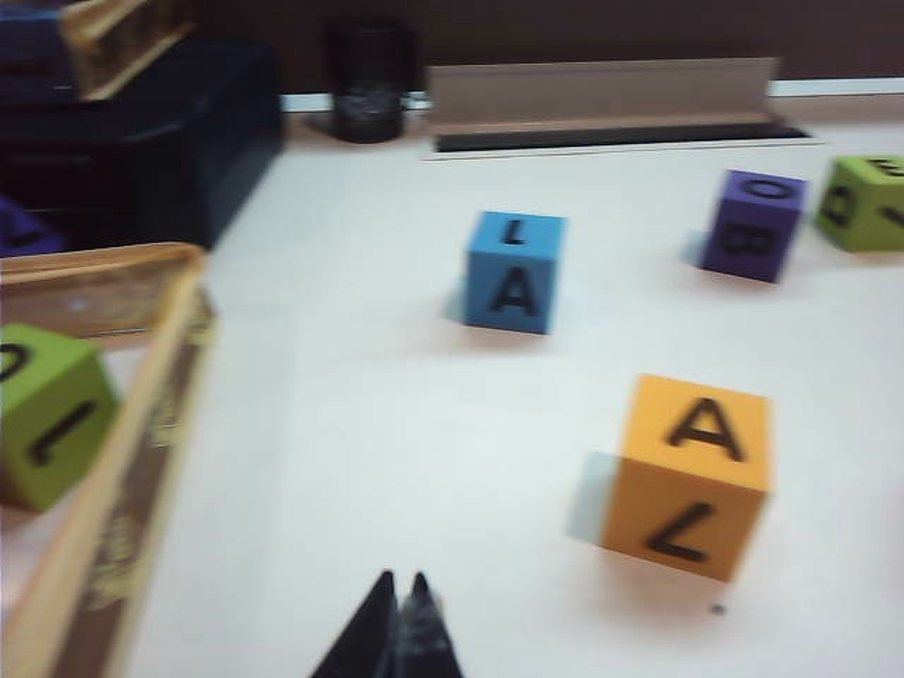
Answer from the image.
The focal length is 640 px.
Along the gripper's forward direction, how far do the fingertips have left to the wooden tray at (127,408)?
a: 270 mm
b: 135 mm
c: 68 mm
b
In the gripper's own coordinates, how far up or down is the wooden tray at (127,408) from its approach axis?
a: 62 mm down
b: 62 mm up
a
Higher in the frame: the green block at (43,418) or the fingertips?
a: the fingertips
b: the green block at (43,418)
b
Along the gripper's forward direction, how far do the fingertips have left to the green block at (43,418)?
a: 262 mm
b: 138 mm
b
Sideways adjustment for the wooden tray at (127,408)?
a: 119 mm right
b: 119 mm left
b
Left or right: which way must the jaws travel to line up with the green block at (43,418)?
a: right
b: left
b
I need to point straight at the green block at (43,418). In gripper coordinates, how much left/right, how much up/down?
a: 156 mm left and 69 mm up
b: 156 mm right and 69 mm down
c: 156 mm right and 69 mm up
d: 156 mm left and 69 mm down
d
